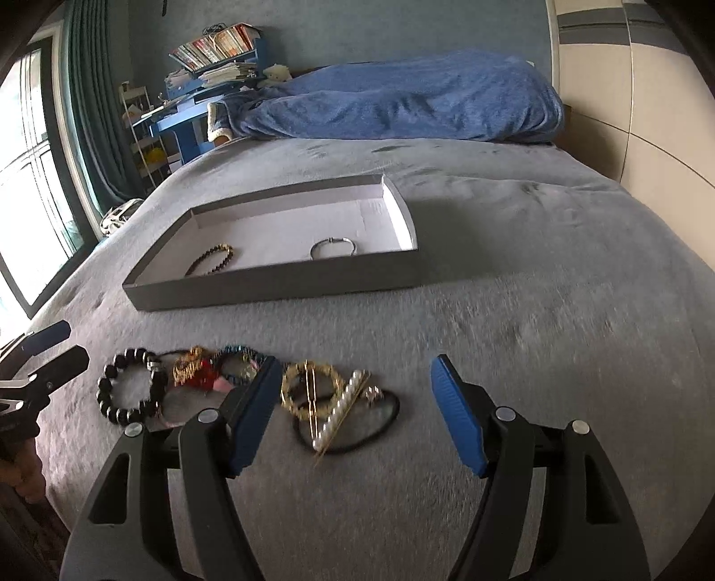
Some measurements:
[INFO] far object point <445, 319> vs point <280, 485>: point <445, 319>
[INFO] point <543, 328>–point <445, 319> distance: 8 cm
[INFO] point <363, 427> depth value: 14 cm
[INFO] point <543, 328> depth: 17 cm
